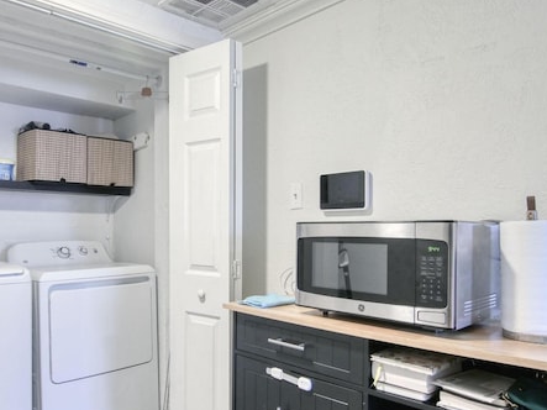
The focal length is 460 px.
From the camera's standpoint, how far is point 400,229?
1400mm

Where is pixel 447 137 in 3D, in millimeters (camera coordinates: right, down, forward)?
(634, -243, 1760)

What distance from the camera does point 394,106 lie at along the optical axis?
6.27ft

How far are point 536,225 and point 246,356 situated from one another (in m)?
1.07

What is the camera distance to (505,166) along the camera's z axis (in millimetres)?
1623

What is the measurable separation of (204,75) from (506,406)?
1.75m

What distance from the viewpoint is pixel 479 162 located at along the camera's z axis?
168 cm

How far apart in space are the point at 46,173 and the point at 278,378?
1.91 meters

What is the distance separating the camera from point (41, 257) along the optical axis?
2.79 meters

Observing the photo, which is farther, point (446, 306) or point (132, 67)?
point (132, 67)

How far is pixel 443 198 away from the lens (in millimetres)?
1756

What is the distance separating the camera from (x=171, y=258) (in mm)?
2238

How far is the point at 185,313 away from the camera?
7.14 feet

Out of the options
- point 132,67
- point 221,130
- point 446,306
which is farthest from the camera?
point 132,67

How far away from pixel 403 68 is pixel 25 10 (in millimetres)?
1562

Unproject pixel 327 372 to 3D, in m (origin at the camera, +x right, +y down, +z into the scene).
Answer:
(0.17, 0.54, 1.47)

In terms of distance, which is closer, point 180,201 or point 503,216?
point 503,216

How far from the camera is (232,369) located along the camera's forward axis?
5.90 ft

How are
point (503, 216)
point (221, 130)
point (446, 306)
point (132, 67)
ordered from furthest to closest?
point (132, 67), point (221, 130), point (503, 216), point (446, 306)

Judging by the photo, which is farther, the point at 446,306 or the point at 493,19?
the point at 493,19

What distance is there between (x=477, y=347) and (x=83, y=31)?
2052 mm

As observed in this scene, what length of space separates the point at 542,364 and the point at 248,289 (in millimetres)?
1515

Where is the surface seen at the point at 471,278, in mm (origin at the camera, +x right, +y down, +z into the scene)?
(557, 211, 1343)
